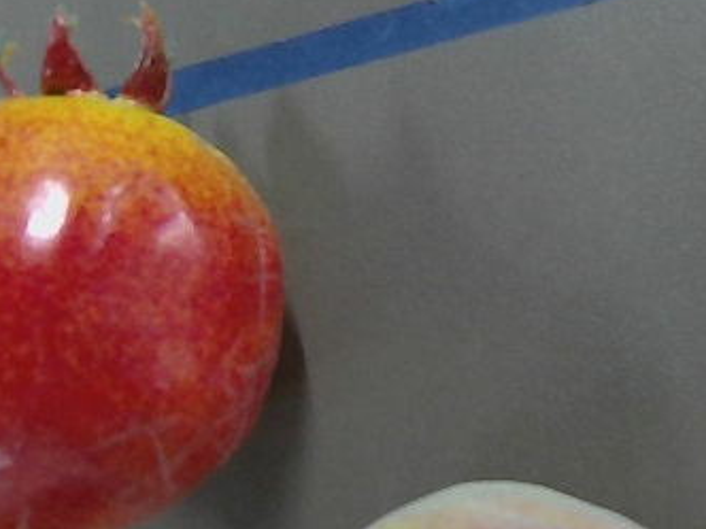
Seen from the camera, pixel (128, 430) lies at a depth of 0.157 m.
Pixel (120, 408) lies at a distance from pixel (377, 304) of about 0.064 m.
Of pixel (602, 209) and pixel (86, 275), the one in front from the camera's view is pixel (86, 275).
